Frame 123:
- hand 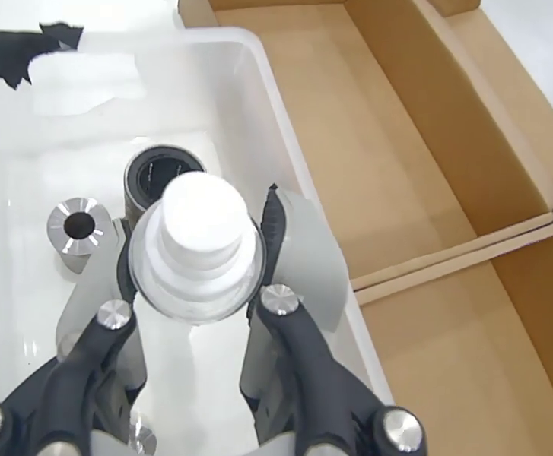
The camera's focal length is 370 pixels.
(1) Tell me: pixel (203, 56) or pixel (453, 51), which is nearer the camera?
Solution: pixel (203, 56)
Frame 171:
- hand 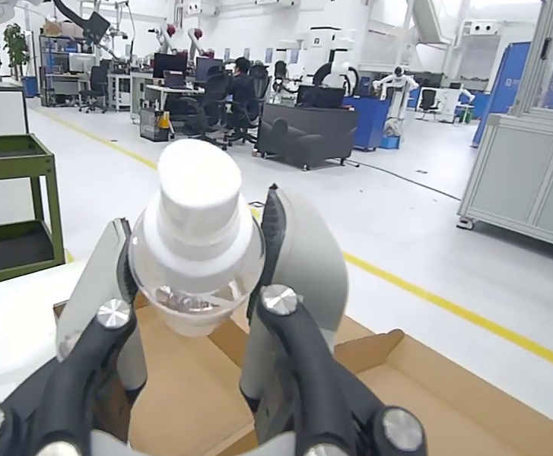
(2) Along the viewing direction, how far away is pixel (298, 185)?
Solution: 3.257 m
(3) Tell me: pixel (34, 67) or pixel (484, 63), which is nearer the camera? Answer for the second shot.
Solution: pixel (34, 67)
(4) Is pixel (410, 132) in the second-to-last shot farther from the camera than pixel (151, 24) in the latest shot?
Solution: no
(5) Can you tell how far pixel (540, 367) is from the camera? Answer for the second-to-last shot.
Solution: 0.342 m
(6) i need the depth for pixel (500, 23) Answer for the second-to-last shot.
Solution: 1.795 m
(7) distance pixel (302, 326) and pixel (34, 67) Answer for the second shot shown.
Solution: 6.666 m
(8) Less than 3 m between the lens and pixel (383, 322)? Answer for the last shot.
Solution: yes
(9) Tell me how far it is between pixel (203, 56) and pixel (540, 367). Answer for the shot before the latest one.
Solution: 0.376 m
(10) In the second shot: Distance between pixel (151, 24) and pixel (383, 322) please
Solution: 6.301 m
